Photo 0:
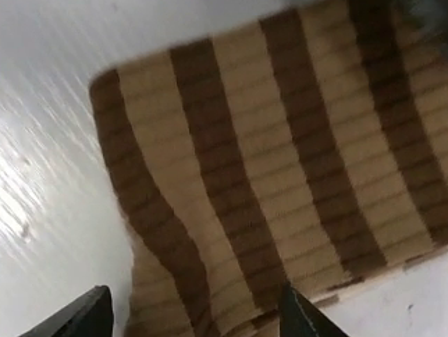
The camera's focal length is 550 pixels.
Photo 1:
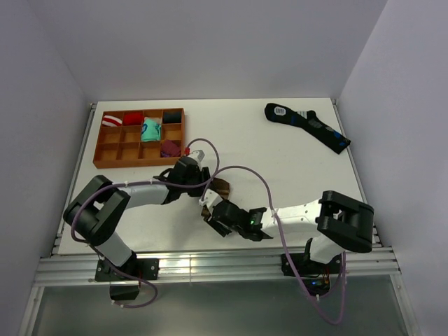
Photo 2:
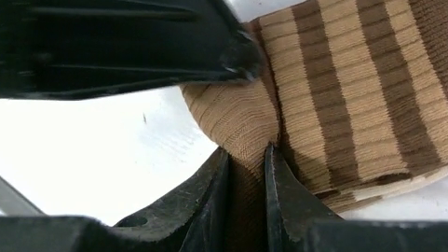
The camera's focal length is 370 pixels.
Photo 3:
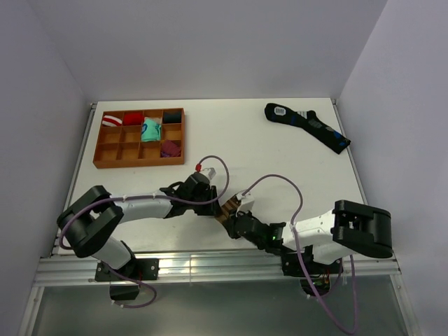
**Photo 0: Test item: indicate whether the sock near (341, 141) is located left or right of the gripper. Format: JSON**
{"result": "right"}

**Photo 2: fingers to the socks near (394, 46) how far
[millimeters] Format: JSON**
{"result_mm": 69}

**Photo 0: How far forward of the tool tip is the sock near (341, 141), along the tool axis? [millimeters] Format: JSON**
{"result_mm": 36}

